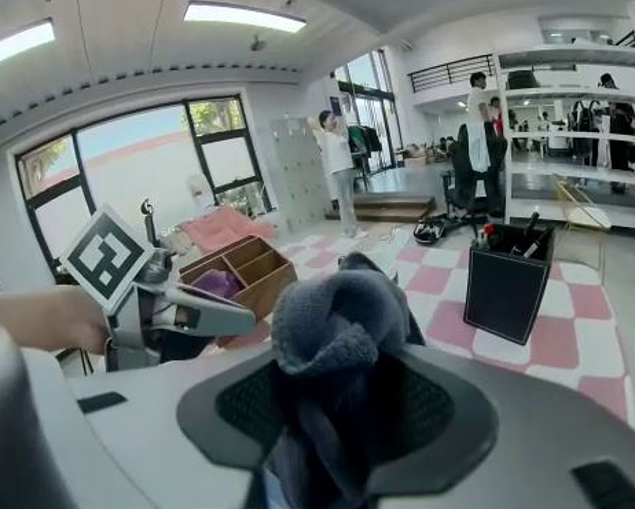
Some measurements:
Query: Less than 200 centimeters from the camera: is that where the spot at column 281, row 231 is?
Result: No
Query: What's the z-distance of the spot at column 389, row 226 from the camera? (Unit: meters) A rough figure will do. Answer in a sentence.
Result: From where the picture was taken, the spot at column 389, row 226 is about 2.69 meters away.
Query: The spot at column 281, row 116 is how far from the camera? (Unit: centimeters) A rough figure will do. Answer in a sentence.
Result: The estimated depth of the spot at column 281, row 116 from the camera is 331 centimeters.
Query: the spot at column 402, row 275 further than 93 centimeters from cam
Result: No
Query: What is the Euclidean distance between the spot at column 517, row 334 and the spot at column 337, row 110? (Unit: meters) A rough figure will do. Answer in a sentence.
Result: The spot at column 337, row 110 lies at a distance from the spot at column 517, row 334 of about 5.07 meters.
